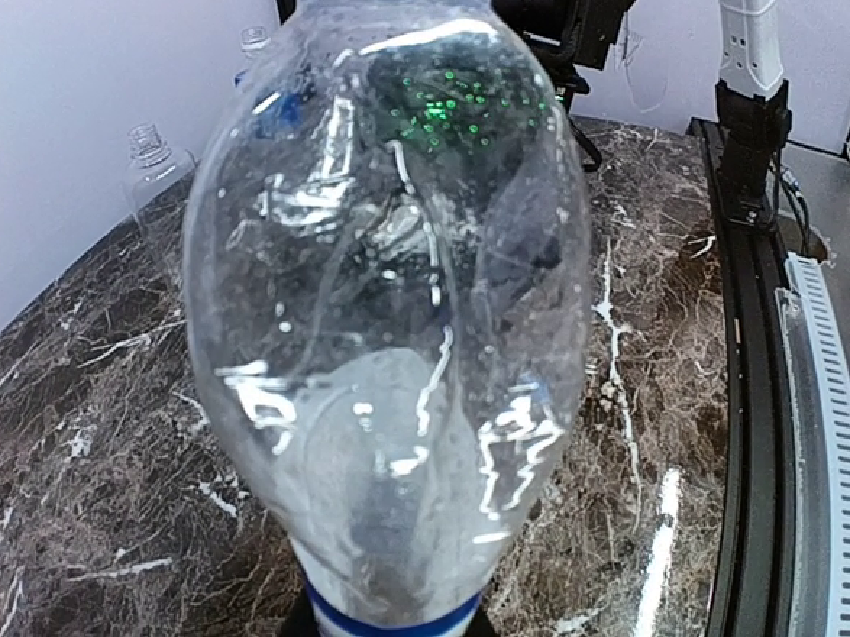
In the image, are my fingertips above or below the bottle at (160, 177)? Below.
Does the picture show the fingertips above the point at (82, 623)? Yes.
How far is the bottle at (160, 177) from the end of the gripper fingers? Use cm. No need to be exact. 37 centimeters.
